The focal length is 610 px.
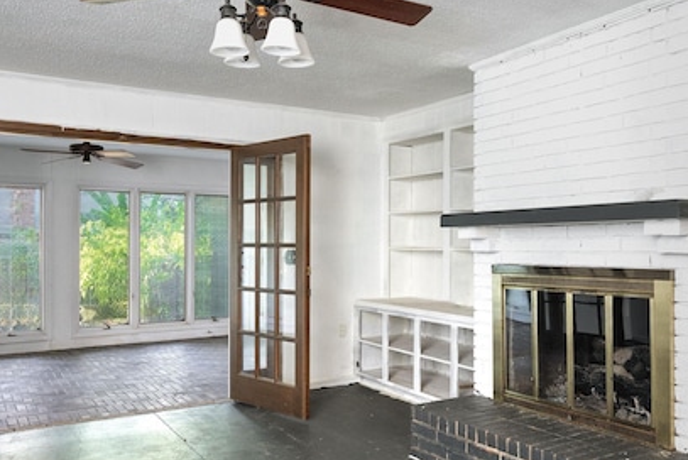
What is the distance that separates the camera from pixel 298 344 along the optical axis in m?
4.60

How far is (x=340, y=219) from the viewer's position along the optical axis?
18.7ft

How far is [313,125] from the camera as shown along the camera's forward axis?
5622 mm

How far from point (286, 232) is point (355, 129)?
59.5 inches

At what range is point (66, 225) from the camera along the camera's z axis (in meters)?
7.90

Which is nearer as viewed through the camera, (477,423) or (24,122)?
(477,423)

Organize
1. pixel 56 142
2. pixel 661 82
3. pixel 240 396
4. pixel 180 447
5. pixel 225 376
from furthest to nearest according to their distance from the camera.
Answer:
1. pixel 56 142
2. pixel 225 376
3. pixel 240 396
4. pixel 180 447
5. pixel 661 82

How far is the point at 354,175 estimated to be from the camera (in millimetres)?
5809

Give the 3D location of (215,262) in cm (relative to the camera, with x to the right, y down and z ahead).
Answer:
(-193, 50, 910)

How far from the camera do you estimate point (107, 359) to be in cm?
699

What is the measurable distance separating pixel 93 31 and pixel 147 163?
518cm

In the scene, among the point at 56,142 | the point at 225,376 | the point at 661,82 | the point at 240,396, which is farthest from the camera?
the point at 56,142

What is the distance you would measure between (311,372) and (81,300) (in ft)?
13.2

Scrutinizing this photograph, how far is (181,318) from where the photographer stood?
874 cm

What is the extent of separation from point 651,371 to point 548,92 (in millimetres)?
1668

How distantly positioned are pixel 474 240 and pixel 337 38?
5.03 ft

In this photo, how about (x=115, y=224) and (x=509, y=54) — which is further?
(x=115, y=224)

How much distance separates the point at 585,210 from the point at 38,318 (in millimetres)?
6946

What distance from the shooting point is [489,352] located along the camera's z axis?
3998 mm

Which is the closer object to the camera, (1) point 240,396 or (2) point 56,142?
(1) point 240,396

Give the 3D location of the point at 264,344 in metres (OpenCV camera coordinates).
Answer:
(-0.65, 0.93, 4.91)

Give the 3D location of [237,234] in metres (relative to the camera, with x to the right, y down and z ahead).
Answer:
(-0.90, 0.04, 5.14)

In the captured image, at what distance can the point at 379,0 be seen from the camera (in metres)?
2.37
